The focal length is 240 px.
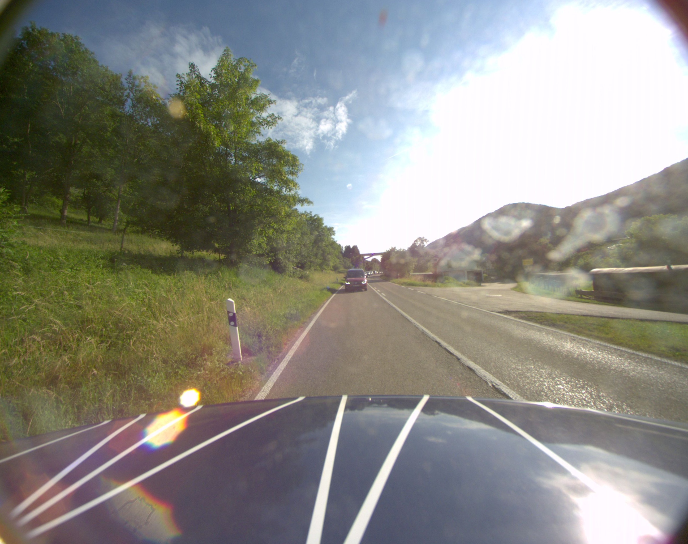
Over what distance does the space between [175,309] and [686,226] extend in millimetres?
48084

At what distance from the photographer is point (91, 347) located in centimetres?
416

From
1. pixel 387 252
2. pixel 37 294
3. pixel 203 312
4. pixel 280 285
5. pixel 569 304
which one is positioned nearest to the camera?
pixel 37 294

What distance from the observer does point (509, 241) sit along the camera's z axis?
53364 mm

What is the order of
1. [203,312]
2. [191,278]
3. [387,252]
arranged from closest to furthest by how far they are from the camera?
1. [203,312]
2. [191,278]
3. [387,252]

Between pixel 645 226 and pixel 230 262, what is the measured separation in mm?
48630

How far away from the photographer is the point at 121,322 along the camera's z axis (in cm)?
489

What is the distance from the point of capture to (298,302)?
40.3 feet

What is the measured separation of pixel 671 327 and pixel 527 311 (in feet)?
12.2

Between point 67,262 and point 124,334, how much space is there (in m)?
4.28

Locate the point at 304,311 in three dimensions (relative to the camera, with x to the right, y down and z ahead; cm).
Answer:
(-165, 147, 974)

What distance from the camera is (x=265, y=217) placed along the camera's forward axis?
13033mm

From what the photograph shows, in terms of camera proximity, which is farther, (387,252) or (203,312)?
(387,252)

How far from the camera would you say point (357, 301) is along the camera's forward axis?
517 inches

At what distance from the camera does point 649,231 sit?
29988mm

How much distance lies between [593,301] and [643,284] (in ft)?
8.24

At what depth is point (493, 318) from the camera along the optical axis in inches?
302

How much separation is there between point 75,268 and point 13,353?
15.2 ft

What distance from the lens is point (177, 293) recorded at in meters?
8.35

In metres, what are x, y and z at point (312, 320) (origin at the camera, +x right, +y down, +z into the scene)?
(-1.18, 1.62, 8.65)

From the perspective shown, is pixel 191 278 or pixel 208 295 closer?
pixel 208 295

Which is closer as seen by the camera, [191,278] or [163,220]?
[191,278]

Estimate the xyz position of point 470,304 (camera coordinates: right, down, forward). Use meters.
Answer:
(5.69, 1.34, 10.98)
